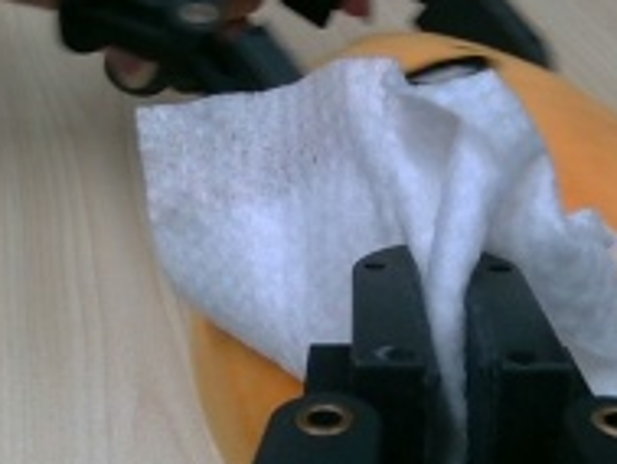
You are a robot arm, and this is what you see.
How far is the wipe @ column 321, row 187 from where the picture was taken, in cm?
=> 11.6 cm
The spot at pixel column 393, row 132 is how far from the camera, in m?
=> 0.113 m
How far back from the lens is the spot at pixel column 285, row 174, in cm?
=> 11.9 cm
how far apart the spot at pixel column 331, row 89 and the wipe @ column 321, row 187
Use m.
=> 0.018 m
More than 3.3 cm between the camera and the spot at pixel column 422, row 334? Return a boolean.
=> true
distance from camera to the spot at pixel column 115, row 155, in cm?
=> 28.7 cm
